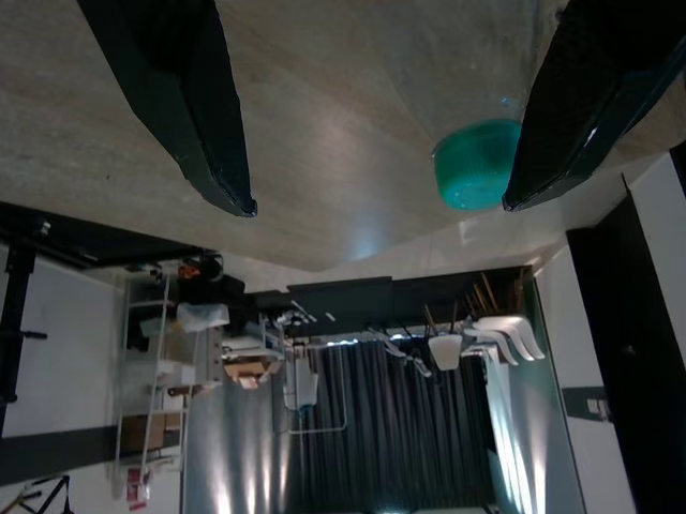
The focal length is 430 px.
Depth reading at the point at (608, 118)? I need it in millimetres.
The depth is 72 millimeters.

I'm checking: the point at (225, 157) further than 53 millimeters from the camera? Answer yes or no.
yes

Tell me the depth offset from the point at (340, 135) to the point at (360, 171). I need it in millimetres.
The point at (360, 171) sits 79 millimeters further back.

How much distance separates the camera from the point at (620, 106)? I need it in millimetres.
That's 69 millimeters.

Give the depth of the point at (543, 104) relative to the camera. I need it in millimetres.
87 millimeters or so.

